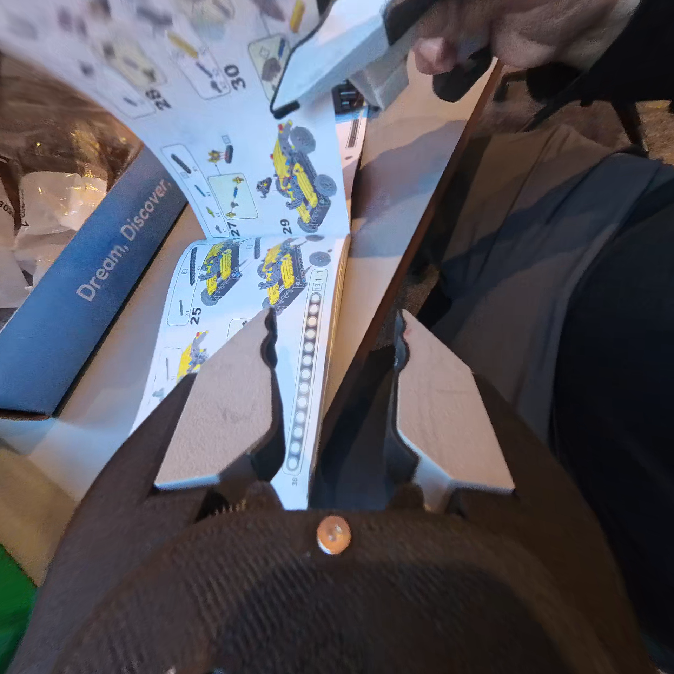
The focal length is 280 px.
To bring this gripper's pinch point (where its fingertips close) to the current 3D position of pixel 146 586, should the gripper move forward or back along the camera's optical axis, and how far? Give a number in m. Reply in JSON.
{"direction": "back", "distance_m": 0.109}

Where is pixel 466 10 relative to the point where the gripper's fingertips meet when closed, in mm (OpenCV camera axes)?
(71, -163, 2)

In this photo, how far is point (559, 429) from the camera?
21.0 cm

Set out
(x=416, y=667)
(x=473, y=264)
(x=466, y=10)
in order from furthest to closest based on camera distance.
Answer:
(x=473, y=264) > (x=466, y=10) > (x=416, y=667)

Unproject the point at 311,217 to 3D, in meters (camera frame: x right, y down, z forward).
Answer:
(-0.018, -0.086, 0.205)

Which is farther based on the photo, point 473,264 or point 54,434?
point 473,264

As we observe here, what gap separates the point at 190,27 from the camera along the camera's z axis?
0.13m

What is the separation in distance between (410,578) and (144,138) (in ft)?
0.79

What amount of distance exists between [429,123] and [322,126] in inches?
6.03

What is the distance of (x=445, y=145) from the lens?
242mm

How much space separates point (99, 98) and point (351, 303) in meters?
0.18

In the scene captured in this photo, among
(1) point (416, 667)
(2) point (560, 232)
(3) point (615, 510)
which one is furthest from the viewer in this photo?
(2) point (560, 232)

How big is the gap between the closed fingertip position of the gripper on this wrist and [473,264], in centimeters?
23.1

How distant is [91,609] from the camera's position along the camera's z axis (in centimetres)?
4.4

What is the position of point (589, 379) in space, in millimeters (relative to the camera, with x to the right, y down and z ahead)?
(172, 29, 192)

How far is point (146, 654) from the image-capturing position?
0.124 ft

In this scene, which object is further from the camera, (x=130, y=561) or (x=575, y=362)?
(x=575, y=362)

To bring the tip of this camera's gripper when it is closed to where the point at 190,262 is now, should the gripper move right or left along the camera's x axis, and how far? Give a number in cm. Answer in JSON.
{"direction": "left", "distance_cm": 11.1}

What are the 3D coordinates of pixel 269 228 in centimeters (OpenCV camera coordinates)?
(-5.1, -8.3, 21.6)

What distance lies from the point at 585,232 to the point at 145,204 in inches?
15.33

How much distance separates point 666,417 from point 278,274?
0.767 ft

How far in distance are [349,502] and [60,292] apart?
259 millimetres

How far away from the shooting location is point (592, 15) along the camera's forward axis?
0.15 metres

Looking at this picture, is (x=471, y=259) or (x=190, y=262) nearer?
(x=190, y=262)

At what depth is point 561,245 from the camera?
26.4 centimetres

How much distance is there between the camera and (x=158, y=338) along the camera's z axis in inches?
7.94

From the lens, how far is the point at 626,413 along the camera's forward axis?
16.7cm
